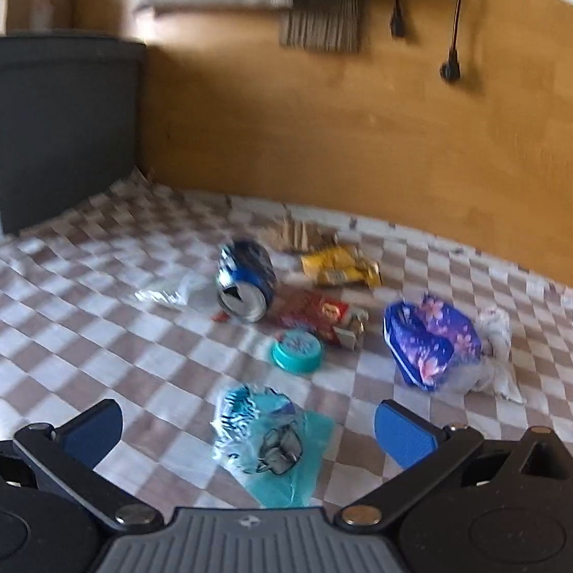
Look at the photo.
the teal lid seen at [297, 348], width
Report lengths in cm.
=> 4.9 centimetres wide.
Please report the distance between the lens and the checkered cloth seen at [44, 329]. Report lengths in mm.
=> That's 376 millimetres.
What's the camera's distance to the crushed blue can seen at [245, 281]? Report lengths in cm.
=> Roughly 38.6 centimetres from the viewpoint.
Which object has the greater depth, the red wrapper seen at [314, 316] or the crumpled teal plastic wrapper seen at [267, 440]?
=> The red wrapper.
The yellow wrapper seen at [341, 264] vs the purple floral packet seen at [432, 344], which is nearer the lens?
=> Closer: the purple floral packet
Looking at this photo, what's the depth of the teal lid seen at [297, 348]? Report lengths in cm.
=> The teal lid seen at [297, 348] sits about 36.6 centimetres away.
